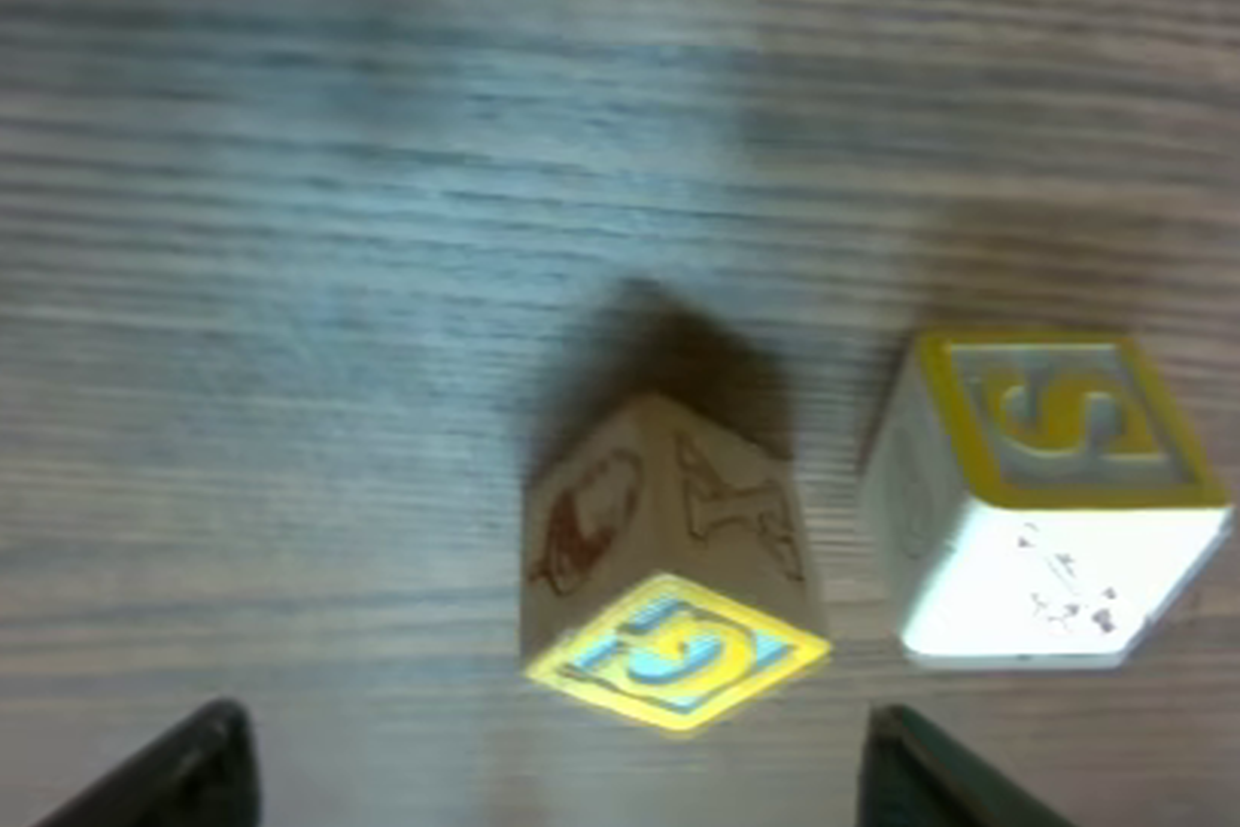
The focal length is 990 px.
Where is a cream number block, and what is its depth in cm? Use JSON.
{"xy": [1043, 506], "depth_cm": 10.8}
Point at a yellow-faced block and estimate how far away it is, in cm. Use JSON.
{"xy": [673, 621], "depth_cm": 12.0}
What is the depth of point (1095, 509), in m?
0.11
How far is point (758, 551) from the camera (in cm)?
12.6
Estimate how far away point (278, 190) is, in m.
0.11
